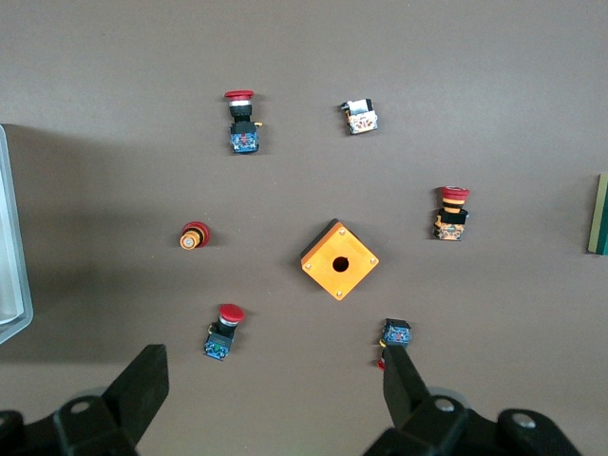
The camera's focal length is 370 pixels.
> Compute the depth of pixel column 245, row 316 in camera coordinates. Answer in centimetres. Round it.
About 56 centimeters.
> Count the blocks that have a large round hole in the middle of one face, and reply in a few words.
One block
> What distance separates the orange cube at column 340, row 259 from the camera, in centimetres? Round it.
About 50 centimeters.
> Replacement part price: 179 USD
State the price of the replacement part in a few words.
179 USD
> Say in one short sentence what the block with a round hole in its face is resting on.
The block is resting on a plain grey surface.
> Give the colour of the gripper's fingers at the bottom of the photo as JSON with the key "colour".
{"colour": "black"}
